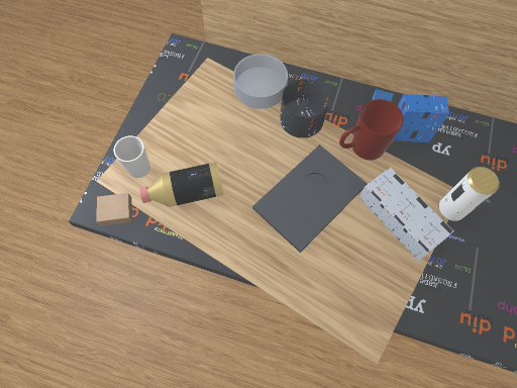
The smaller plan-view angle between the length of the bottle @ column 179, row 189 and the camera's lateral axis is 14°.
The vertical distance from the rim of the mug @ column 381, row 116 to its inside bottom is 10.2 cm.
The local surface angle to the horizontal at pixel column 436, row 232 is 0°.
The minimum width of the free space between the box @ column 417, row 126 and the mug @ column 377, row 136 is 0.8 cm.
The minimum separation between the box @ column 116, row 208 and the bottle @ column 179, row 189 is 2.6 cm.
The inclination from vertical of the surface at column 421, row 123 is 0°.
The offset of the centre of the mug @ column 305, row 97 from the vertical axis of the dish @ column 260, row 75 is 12.5 cm.
